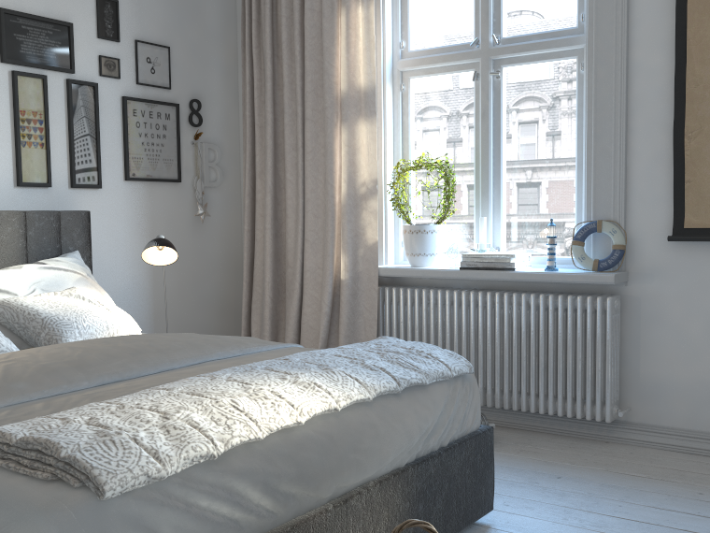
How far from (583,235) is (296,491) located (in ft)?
7.20

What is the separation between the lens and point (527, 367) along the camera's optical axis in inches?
148

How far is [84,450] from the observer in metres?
1.51

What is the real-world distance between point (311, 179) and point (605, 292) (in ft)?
5.11

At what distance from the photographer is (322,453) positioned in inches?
74.8

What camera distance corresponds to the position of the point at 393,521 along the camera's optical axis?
7.20ft

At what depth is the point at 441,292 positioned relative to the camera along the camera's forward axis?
3.97 m

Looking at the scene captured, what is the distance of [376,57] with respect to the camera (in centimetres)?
425

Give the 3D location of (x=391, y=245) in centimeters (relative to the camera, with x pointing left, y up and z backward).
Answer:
(-19, 11, -434)

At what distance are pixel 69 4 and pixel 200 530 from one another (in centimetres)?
306

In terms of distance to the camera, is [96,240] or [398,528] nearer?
[398,528]

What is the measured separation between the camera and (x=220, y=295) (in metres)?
4.75

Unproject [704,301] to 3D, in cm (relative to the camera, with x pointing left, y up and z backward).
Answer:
(-145, -15, -341)

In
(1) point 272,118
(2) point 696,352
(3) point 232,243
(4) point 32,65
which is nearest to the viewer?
(2) point 696,352

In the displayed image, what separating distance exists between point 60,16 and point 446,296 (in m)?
2.21

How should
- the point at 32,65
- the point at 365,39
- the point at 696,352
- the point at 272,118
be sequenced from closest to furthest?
1. the point at 696,352
2. the point at 32,65
3. the point at 365,39
4. the point at 272,118

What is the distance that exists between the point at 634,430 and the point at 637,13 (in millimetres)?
1787

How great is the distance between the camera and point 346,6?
4.06m

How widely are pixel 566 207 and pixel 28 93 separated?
2493mm

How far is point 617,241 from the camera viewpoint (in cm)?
356

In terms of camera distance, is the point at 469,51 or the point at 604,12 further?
the point at 469,51

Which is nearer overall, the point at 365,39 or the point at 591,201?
the point at 591,201

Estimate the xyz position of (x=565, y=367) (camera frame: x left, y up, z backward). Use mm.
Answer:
(-940, -448, -3671)
